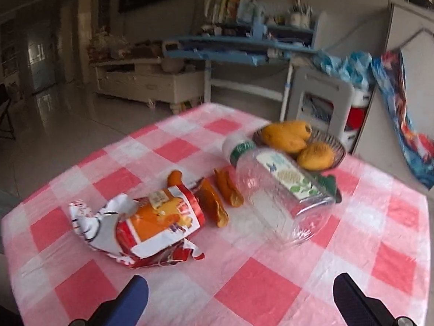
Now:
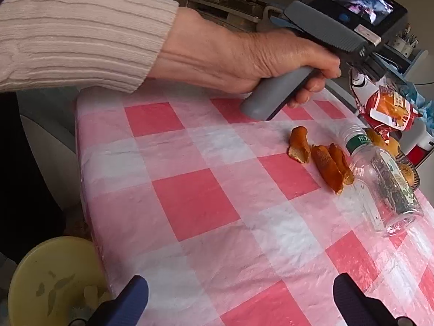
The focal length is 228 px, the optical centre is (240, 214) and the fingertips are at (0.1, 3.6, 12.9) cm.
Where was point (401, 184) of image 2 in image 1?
[289, 180]
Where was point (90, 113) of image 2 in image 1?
[9, 241]
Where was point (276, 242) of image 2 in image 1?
[156, 308]
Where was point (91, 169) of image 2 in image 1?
[17, 292]
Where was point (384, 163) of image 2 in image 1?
[263, 166]
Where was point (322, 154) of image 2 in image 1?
[198, 190]
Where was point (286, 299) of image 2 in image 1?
out of view
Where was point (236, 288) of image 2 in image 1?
out of view
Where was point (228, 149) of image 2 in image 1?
[107, 230]
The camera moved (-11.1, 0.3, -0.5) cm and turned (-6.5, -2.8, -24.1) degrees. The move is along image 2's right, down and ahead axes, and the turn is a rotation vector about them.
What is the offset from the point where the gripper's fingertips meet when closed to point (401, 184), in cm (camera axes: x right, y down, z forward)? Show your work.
Match in image 1: (289, 180)
Lens distortion: too large to triangulate
Estimated depth ≈ 20.8 cm
Right of the camera ≈ 18.3 cm
Down from the camera ≈ -3.4 cm
Offset = (right, down, depth) − fingertips = (18.3, -3.4, 20.8) − (0.1, 3.6, 12.9) = (18.2, -7.0, 7.9) cm
If I closed now, would that point be between the fingertips? no
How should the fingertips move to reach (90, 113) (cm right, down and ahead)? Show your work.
Match in image 1: (9, 241)
Lens distortion: too large to triangulate
Estimated depth ≈ 19.0 cm
Right of the camera ≈ -16.4 cm
Down from the camera ≈ -11.1 cm
Offset = (right, down, depth) − fingertips = (-16.4, -11.1, 19.0) − (0.1, 3.6, 12.9) = (-16.5, -14.7, 6.1) cm
If I closed now, would that point be between the fingertips? no
